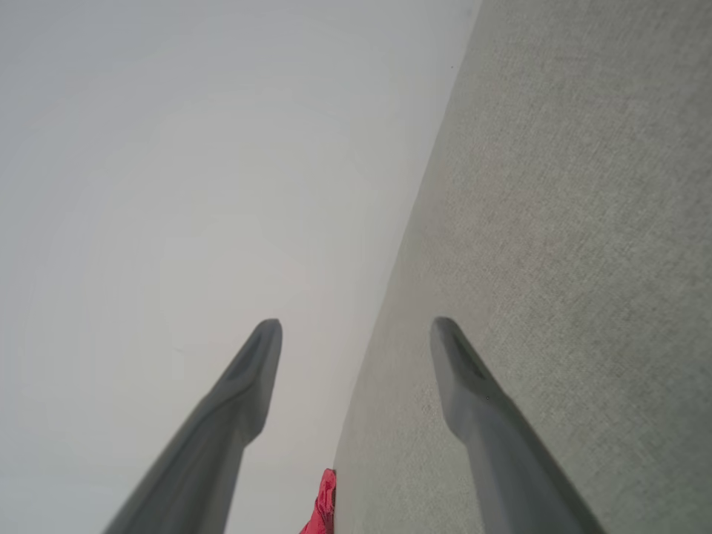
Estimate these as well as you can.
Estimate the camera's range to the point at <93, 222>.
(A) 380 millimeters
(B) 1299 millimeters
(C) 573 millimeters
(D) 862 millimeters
(C)
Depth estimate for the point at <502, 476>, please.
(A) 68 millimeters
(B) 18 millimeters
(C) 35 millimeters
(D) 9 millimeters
(A)
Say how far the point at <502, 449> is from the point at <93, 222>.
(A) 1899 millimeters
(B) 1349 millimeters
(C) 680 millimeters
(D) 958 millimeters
(C)
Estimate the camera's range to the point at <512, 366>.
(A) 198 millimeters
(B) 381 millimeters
(A)
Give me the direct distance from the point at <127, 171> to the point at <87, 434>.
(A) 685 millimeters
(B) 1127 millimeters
(A)
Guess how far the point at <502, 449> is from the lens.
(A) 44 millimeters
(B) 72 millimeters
(B)
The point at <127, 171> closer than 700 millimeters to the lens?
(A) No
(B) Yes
(B)
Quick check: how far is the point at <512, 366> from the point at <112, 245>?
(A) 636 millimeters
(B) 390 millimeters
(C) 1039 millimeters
(A)
